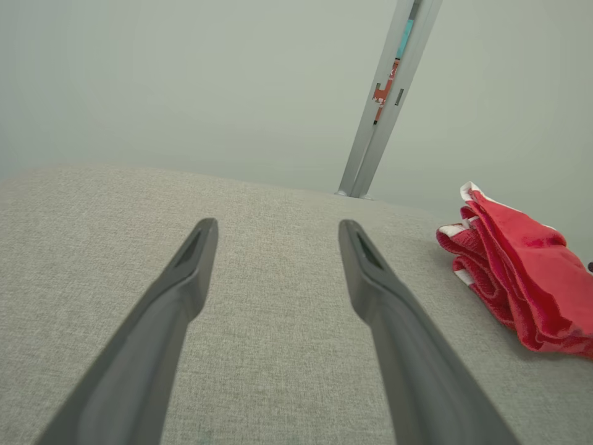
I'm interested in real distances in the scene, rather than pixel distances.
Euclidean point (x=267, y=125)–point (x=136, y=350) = 26.5 in.
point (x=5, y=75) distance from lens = 22.7 in.
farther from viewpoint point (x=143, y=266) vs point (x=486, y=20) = Point (x=486, y=20).
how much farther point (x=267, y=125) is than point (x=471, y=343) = 16.7 in.
